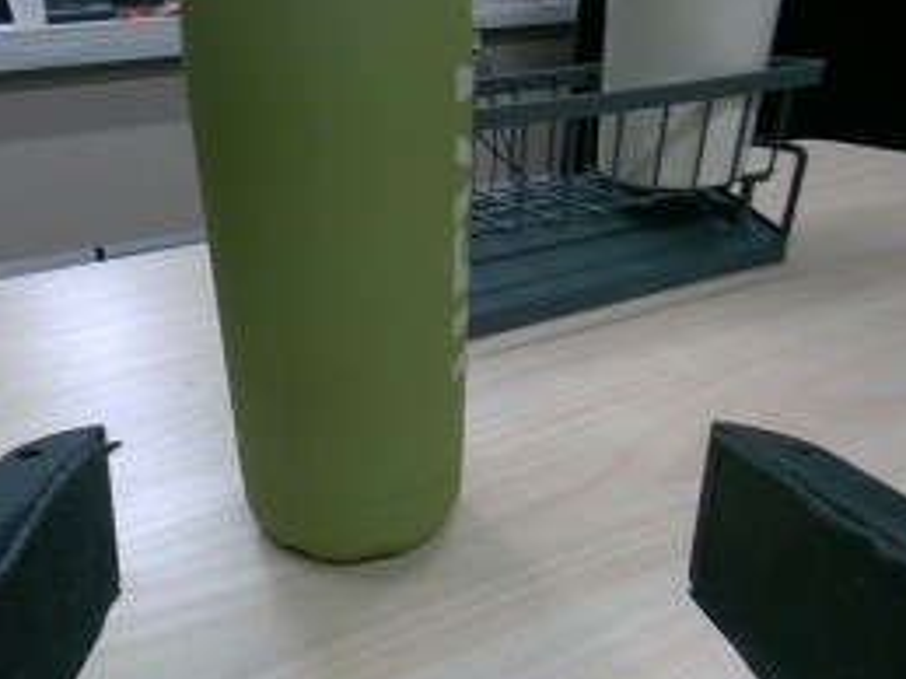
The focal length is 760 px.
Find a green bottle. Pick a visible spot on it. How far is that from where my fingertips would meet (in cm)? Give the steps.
Where the fingertips would meet: pixel (410, 460), depth: about 11.4 cm
Green bottle: pixel (327, 68), depth: about 16.0 cm
Forward = object depth - fingertip depth = 16.0 - 11.4 = 4.6 cm
Right of the fingertips: about -1.4 cm
Down from the fingertips: about -8.0 cm
Distance = sqrt(forward^2 + right^2 + down^2) = sqrt(4.6^2 + (-1.4)^2 + (-8.0)^2) = 9.3 cm
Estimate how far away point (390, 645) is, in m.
0.203
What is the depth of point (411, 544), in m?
0.233
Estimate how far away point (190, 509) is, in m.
0.261
